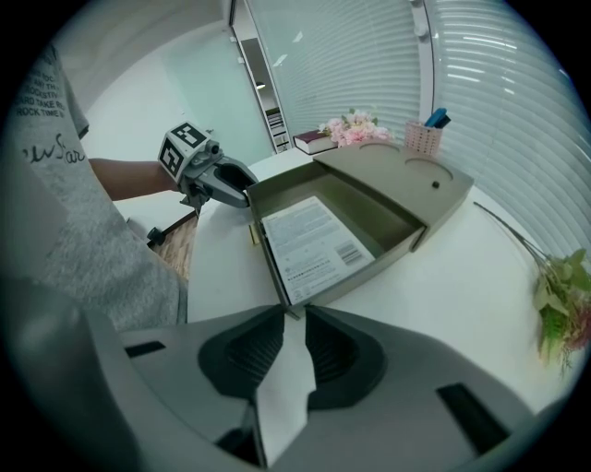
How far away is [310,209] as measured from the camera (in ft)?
0.698

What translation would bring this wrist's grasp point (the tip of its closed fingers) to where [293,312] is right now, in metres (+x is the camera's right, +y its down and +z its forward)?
(0.004, 0.014, 0.006)

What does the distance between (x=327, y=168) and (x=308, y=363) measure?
0.309 metres

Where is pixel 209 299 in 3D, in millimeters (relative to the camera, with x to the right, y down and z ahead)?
(-124, 90, 168)

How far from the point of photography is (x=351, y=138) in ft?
0.964

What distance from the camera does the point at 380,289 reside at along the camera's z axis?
0.127 metres

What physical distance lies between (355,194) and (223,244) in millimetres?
241

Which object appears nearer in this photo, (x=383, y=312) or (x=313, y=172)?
(x=383, y=312)

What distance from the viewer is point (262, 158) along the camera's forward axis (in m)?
1.928

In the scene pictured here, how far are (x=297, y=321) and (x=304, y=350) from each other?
2.9 centimetres

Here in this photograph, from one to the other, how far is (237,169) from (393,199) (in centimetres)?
27.8

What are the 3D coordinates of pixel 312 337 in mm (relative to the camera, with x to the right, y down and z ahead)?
(12, 77, 90)

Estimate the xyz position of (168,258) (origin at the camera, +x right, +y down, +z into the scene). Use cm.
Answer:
(-176.4, 31.7, 149.5)

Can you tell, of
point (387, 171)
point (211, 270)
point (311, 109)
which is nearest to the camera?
point (387, 171)

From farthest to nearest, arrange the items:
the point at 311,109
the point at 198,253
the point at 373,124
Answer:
the point at 311,109, the point at 373,124, the point at 198,253

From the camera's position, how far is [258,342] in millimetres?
69

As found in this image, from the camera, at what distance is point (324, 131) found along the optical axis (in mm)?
345

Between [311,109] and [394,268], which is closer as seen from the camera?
[394,268]

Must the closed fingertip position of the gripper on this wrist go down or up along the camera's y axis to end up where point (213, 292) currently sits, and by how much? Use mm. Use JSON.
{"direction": "down", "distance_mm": 29}

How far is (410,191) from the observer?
5.39 inches

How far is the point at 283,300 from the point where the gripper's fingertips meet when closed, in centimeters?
0.9

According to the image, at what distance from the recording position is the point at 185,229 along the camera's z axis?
1.832 metres

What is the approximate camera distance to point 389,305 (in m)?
0.114

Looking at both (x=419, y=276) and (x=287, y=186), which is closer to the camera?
(x=419, y=276)

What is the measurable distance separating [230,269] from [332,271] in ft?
0.480

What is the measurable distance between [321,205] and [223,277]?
187 mm

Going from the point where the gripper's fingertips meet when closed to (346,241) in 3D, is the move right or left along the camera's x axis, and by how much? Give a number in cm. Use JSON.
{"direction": "right", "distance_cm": 6.7}
